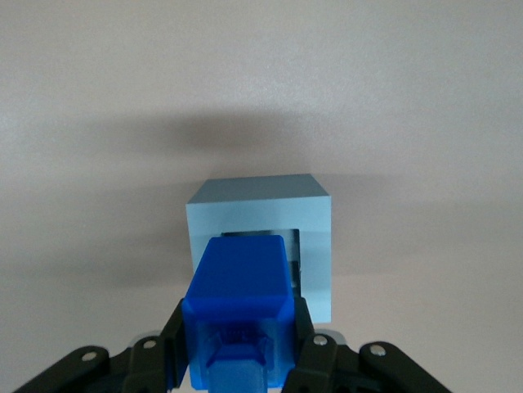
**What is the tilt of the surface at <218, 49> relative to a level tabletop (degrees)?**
0

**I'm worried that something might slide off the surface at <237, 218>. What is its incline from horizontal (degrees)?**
1

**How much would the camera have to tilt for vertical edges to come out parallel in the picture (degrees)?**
77

